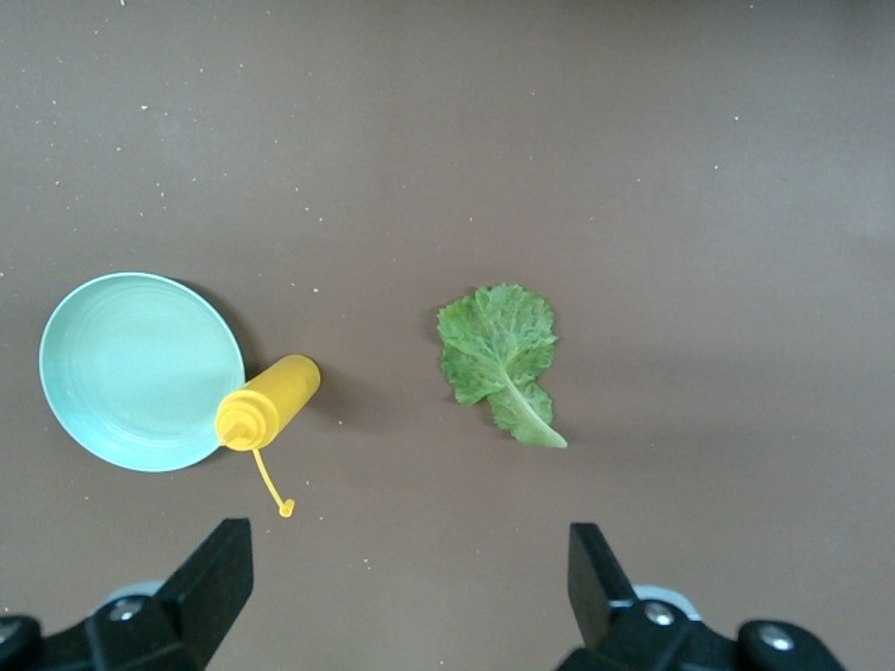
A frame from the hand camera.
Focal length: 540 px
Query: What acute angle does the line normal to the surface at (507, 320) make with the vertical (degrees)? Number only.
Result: 12
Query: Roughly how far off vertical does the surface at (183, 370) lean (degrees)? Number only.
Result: 88
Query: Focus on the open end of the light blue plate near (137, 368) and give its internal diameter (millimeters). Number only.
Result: 182
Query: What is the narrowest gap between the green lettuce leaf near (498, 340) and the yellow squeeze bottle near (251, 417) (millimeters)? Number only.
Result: 117
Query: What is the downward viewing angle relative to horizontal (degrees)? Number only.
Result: 79
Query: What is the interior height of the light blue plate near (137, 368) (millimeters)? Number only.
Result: 20
